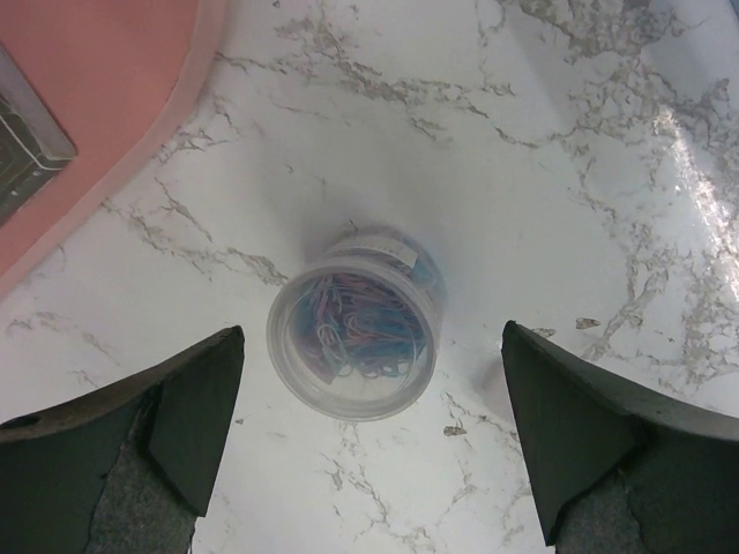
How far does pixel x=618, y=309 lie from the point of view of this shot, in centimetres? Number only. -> 18.2
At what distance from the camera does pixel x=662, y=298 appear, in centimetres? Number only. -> 17.7
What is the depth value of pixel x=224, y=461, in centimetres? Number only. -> 25.5
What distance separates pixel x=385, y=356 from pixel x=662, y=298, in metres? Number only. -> 0.112
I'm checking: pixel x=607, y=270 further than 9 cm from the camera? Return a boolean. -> true
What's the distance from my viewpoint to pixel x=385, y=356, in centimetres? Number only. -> 16.4
